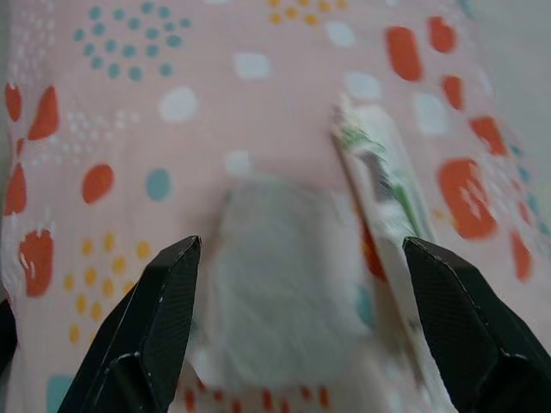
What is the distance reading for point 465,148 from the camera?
0.19 metres

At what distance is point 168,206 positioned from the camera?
6.02 inches

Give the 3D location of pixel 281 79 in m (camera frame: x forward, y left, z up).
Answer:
(0.177, -0.003, 0.063)

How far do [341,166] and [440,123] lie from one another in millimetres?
70

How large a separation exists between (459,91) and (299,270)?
14.9cm

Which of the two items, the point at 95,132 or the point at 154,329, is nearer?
the point at 154,329

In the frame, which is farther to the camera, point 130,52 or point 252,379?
point 130,52

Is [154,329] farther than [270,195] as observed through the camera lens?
No

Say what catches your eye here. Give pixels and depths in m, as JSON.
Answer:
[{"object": "crumpled grey-white wrapper", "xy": [275, 275], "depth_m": 0.134}, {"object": "long narrow packet", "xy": [379, 181], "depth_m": 0.157}]

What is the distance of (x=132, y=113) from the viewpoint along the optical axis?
6.80 inches

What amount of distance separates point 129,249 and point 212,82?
0.09 m

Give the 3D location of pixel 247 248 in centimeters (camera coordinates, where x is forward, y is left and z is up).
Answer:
(14.1, 1.1, -1.9)

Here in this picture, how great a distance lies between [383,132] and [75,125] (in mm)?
157

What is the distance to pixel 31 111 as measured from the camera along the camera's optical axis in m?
0.20

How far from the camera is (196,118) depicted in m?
0.17

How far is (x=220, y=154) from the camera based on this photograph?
0.527 ft

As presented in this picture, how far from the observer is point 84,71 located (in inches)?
7.36

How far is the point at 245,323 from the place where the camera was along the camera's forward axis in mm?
126
